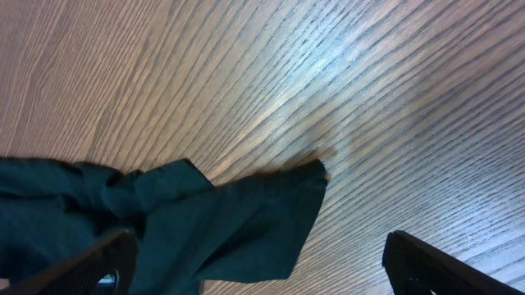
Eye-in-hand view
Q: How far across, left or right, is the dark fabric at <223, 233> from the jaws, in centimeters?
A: 3.2 centimeters to the left.
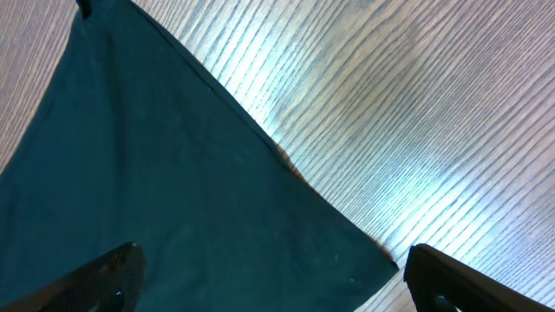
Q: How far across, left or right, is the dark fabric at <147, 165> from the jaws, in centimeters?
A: 14.0 centimeters to the left.
